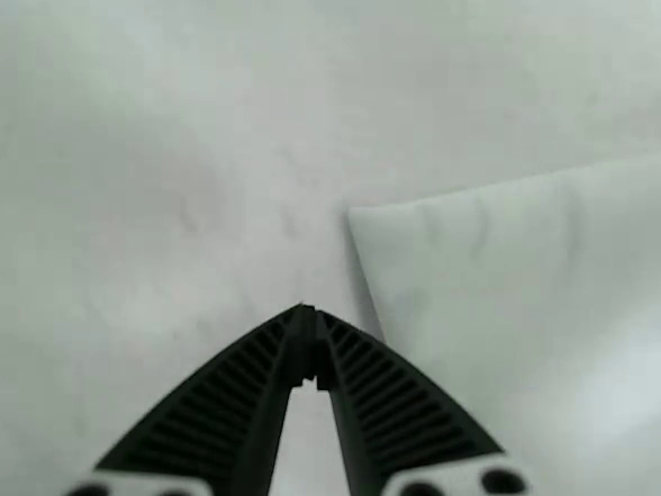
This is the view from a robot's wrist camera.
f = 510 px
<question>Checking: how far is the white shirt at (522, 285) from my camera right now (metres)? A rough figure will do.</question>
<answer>0.17 metres</answer>
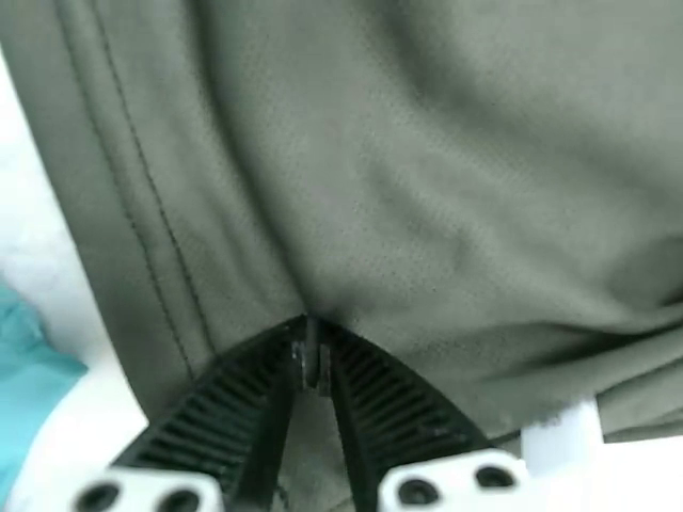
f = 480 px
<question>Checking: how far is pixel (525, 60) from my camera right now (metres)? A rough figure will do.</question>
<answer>0.10 metres</answer>
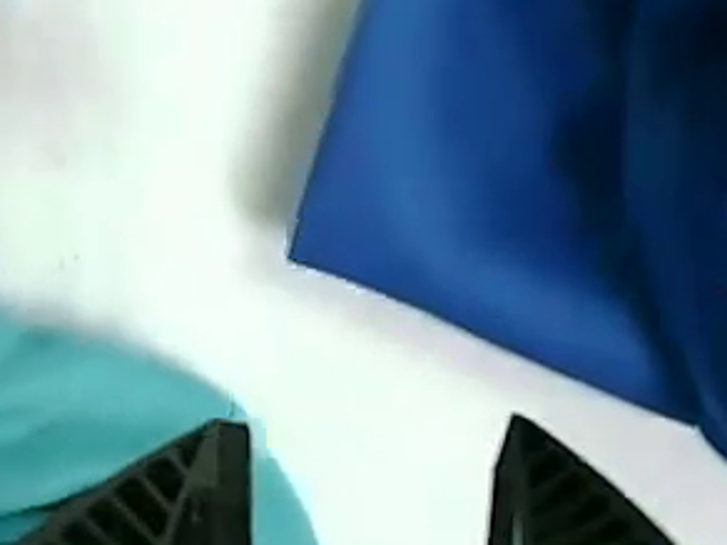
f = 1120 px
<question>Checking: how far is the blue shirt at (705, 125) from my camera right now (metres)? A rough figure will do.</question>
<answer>0.17 metres</answer>
